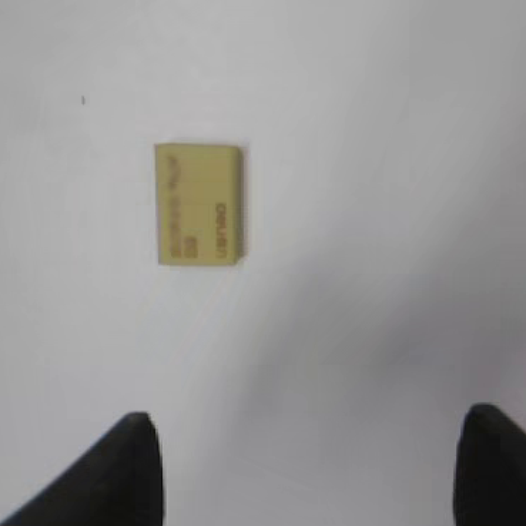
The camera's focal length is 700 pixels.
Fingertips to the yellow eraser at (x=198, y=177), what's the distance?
0.093 m
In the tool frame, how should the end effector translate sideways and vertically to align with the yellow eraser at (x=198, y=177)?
left: 0.028 m, then up: 0.030 m
